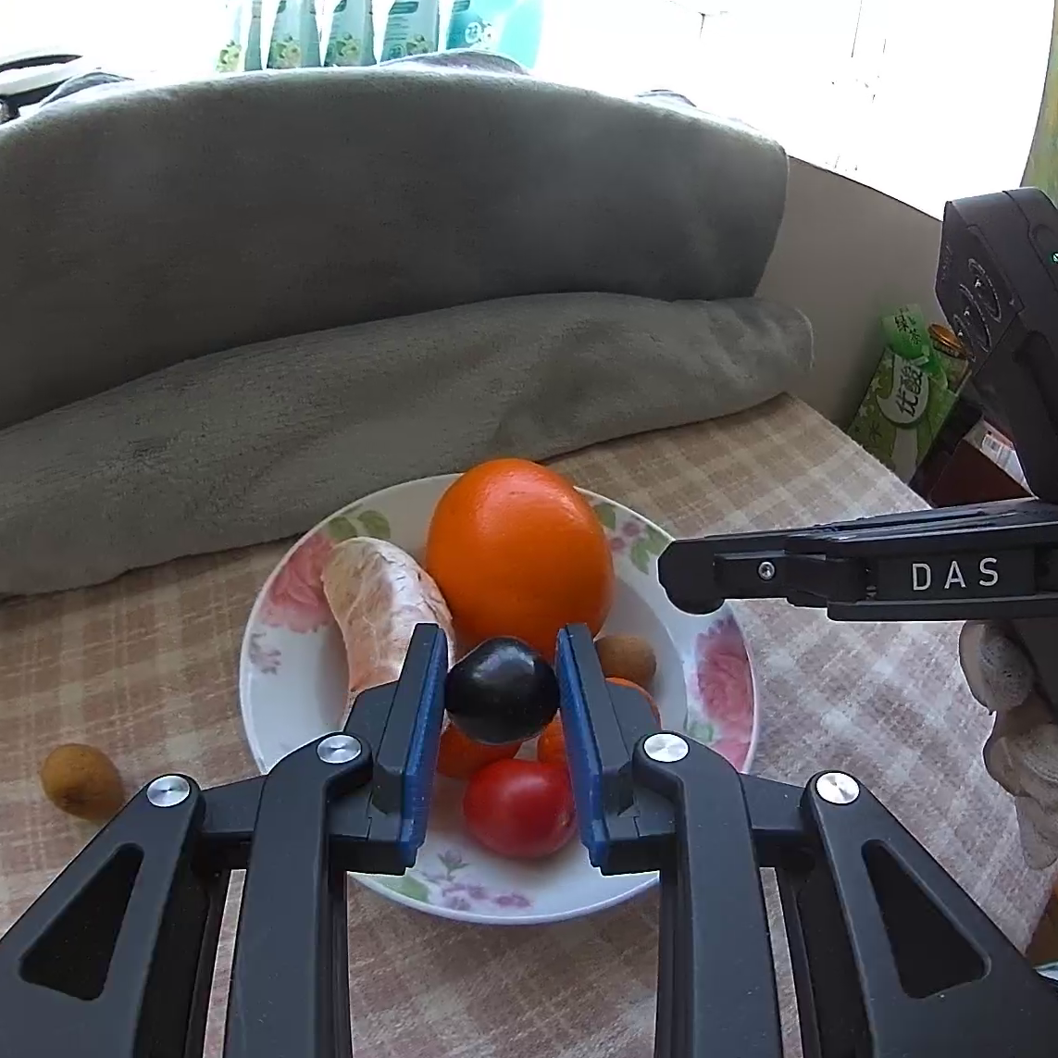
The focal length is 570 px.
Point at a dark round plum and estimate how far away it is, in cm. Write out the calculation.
Position in the image: (500, 687)
Edge pixels: (464, 657), (539, 732)
Size in the image = sqrt((539 - 464)**2 + (732 - 657)**2) = 106 px
Actual size ~ 2.2 cm
Distance from the camera = focal length * actual size / size in the image = 570 * 2.2 / 106 = 11.8 cm
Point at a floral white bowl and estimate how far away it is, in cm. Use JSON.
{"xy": [293, 670], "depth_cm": 17.6}
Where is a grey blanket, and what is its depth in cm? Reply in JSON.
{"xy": [201, 315], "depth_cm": 21.7}
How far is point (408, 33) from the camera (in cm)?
46.7
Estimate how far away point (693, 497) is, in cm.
30.9
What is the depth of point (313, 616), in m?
0.20
